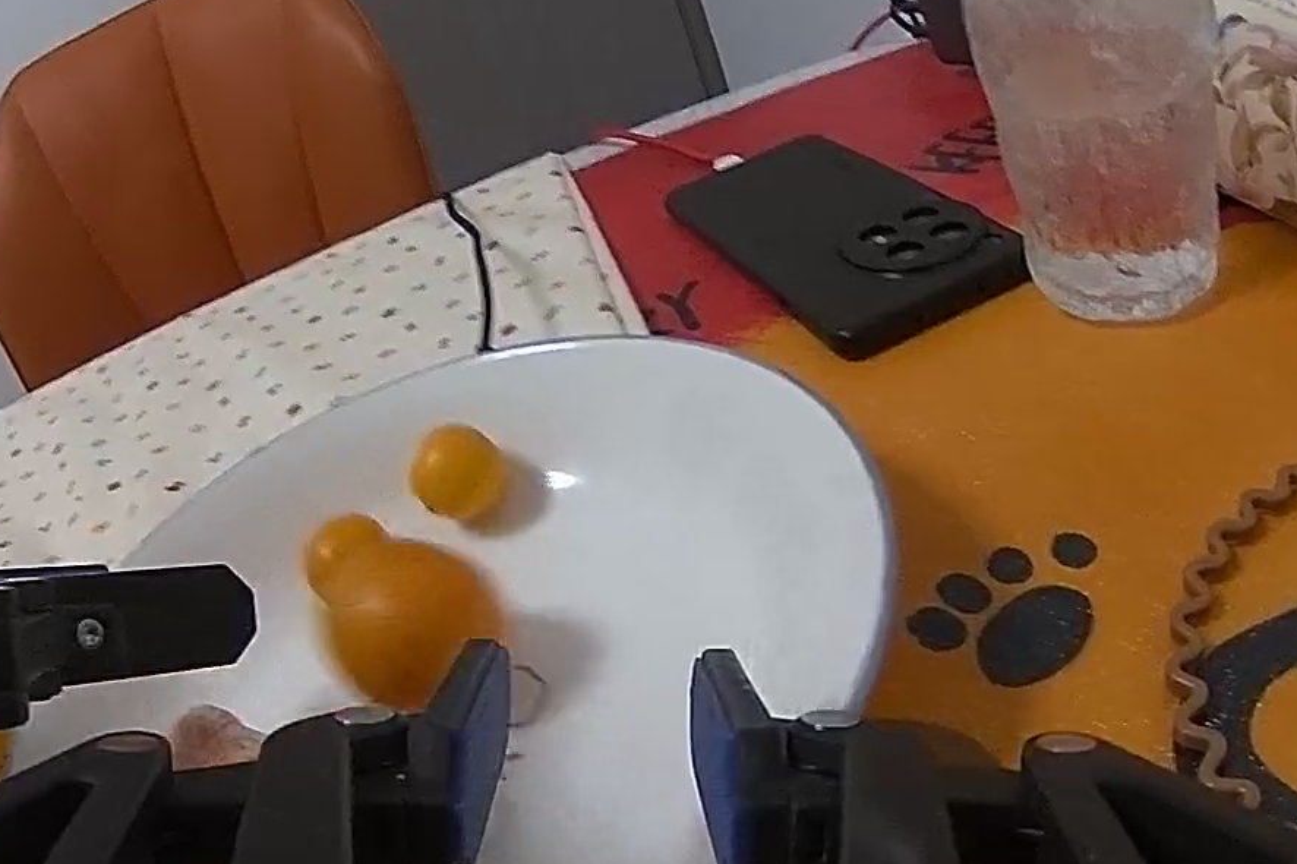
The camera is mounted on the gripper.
Question: Assuming the lens faces north, is the orange at [455, 476] east or west of the black phone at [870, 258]?
Answer: West

Question: If a robot misplaced the black phone onto the orange at [455, 476]'s location, which direction in the image fixes it, right or left?
Answer: Right

